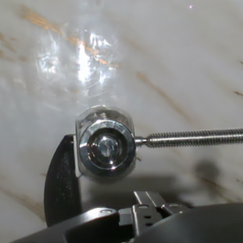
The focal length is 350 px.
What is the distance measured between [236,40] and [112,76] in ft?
0.48

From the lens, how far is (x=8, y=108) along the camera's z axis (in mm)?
398

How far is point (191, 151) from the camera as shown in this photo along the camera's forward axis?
0.42 m

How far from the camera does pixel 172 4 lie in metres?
0.41

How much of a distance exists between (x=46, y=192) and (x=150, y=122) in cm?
14.2

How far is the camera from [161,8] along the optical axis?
0.41 meters

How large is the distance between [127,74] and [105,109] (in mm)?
49

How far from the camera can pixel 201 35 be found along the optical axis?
0.41 m

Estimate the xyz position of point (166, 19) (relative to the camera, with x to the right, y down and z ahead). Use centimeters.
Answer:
(5.1, -11.6, 41.1)

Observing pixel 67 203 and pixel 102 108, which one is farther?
pixel 102 108

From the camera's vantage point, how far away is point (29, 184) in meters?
0.40

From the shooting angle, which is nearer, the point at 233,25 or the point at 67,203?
the point at 67,203

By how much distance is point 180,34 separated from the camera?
413 millimetres

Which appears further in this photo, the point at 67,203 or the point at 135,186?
the point at 135,186

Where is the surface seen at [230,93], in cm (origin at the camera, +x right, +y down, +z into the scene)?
(12.4, -3.1, 42.0)

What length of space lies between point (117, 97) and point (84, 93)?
3.8cm

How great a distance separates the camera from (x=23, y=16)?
1.303 feet
